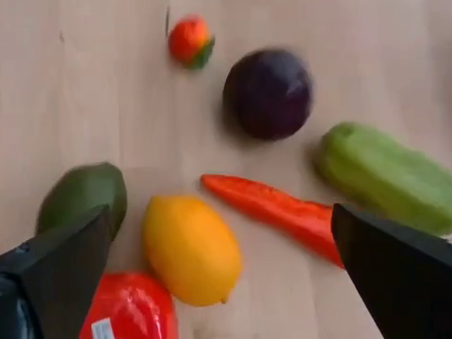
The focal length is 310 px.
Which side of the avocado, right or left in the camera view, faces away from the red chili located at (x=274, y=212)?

left

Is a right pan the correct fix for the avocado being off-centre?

no

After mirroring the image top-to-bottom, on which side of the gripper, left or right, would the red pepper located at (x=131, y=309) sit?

left

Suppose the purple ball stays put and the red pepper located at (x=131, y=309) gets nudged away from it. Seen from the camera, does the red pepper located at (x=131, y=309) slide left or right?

left

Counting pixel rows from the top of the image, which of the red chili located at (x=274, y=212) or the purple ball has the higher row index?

the red chili

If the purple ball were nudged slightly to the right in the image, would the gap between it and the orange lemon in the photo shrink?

no

